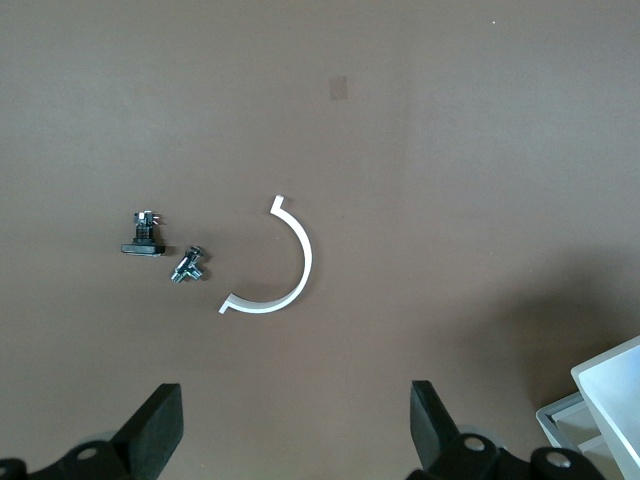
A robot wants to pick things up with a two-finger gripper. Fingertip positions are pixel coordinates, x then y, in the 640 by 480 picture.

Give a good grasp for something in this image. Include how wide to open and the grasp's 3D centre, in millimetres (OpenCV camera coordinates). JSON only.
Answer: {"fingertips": [[124, 234], [166, 234]], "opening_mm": 64, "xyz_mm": [-261, -15, 567]}

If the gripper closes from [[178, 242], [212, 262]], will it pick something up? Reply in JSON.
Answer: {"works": true}

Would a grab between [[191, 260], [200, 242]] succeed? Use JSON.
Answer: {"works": false, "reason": "finger_hits_object"}

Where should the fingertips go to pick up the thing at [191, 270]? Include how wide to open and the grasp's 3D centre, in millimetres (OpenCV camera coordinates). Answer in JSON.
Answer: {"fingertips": [[175, 284], [203, 245]], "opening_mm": 77, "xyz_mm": [-198, 31, 574]}

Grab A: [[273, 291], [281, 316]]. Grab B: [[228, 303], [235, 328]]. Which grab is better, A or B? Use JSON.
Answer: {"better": "A", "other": "finger_hits_object"}

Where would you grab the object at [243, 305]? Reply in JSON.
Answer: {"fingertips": [[284, 279], [315, 295]]}

